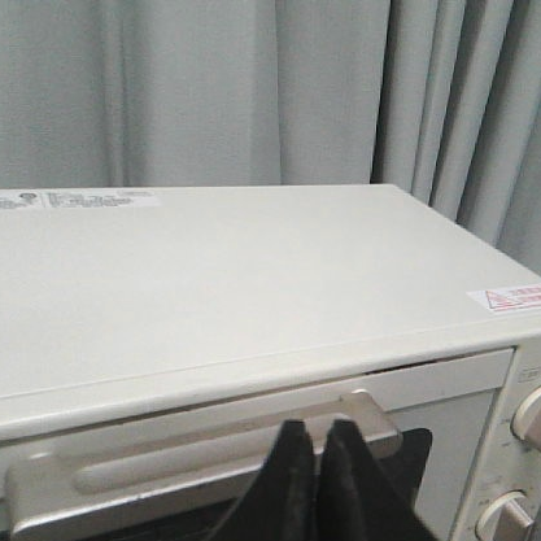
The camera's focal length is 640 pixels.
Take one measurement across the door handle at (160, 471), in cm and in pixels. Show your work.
Physical size ≈ 13.1 cm
Edges: (8, 509), (386, 415)
Apparent size = √((386 − 8)² + (509 − 415)²) = 390 px
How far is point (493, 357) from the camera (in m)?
0.293
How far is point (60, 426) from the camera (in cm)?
20.2
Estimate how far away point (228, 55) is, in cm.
47.6
